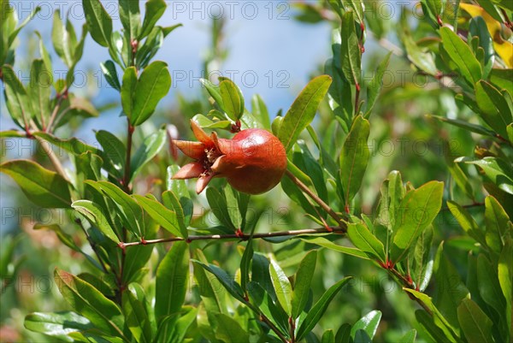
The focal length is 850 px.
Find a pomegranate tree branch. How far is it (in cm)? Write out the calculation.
Position in the image: (236, 236)
Endpoints: (118, 245), (345, 229)
Size in the image = sqrt((345 - 118)**2 + (245 - 229)**2) = 228 px
Real size ~ 12.8 cm
Depth = focal length * real size / size in the image = 850 * 12.8 / 228 = 47.7 cm
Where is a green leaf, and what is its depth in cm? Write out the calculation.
Position in the image: (354, 158)
Endpoints: (346, 209), (361, 115)
Size in the image = sqrt((361 - 346)**2 + (209 - 115)**2) = 95 px
Real size ~ 5.3 cm
Depth = focal length * real size / size in the image = 850 * 5.3 / 95 = 47.4 cm
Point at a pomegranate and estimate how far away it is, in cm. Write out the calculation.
Position in the image: (234, 160)
Endpoints: (172, 145), (285, 163)
Size in the image = sqrt((285 - 172)**2 + (163 - 145)**2) = 114 px
Real size ~ 6.0 cm
Depth = focal length * real size / size in the image = 850 * 6.0 / 114 = 44.7 cm
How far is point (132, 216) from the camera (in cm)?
46.8
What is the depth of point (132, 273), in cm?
51.7
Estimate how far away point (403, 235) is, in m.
0.45
